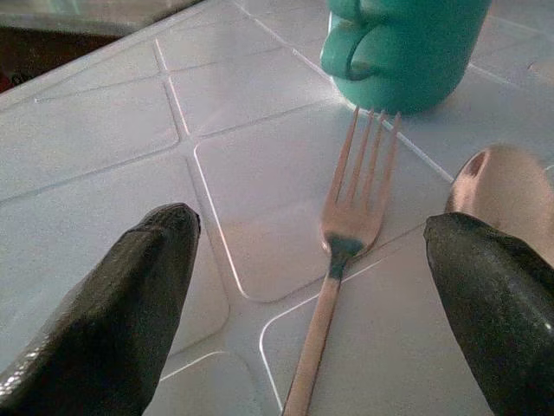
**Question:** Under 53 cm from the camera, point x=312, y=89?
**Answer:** yes

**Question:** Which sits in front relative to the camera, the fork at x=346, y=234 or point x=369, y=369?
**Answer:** point x=369, y=369

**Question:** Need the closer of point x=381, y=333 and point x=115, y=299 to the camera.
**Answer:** point x=115, y=299

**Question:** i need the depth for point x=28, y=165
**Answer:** 17.3 cm

